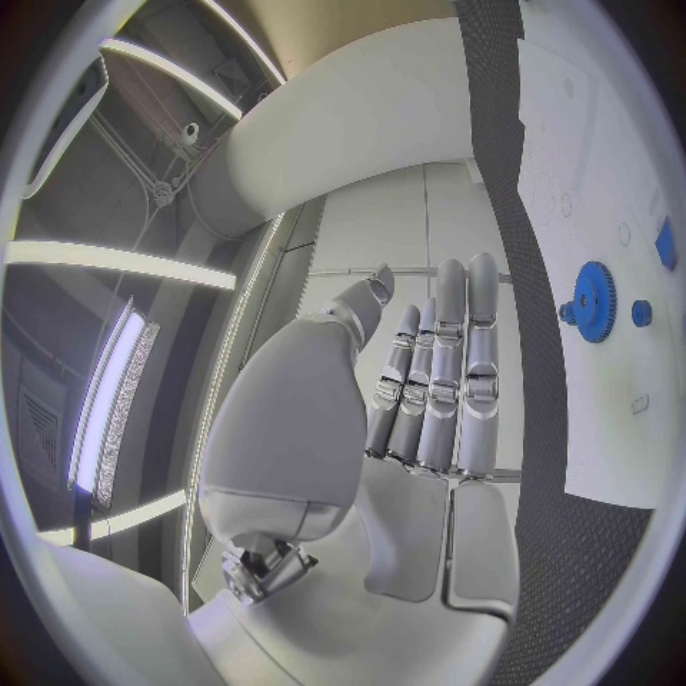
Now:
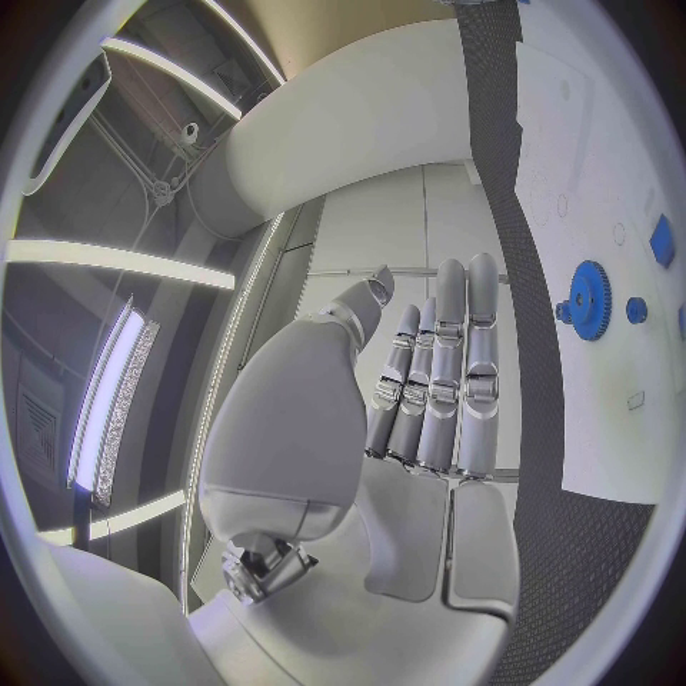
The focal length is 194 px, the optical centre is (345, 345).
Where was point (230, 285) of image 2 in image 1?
[231, 285]
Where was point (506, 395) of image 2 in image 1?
[507, 395]
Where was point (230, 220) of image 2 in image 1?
[231, 220]
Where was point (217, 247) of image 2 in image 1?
[218, 248]
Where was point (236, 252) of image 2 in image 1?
[237, 252]
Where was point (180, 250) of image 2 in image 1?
[181, 251]
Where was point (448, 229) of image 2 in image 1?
[449, 228]
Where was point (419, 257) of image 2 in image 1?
[420, 257]
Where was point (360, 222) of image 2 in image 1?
[361, 221]
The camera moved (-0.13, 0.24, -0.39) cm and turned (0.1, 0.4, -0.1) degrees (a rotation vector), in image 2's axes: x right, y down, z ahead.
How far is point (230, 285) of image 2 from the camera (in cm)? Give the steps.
Same point in image 1: (231, 285)
Lens distortion: too large to triangulate
Depth by eye ~ 147.0 cm
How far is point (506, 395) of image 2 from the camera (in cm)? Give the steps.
Same point in image 1: (507, 395)
Lens distortion: too large to triangulate
Depth by eye ~ 75.0 cm
